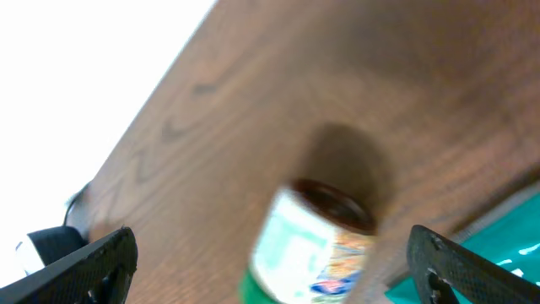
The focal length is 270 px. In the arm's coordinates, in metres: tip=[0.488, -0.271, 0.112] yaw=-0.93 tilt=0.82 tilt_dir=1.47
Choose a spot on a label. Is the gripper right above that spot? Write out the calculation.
Label: pixel (308, 257)
Where the gripper would land: (345, 224)
Gap right in the picture ~ -0.019 m
Gap up in the picture ~ -0.018 m
Picture right, in the arm's axes = (cos(yaw), sin(yaw)) = (cos(-0.93), sin(-0.93)) = (0.598, -0.802)
Picture up, in the arm's axes = (-sin(yaw), cos(yaw)) = (0.802, 0.598)
Move = gap right * picture right + gap up * picture up = -0.019 * (0.598, -0.802) + (-0.018) * (0.802, 0.598) = (-0.026, 0.004) m
Goal = tip + move = (0.488, -0.271) + (-0.026, 0.004) = (0.462, -0.267) m
Length of the move = sqrt((-0.026)**2 + 0.004**2) = 0.026 m
Lined up (within 0.02 m)? 0.026 >= 0.02, so no
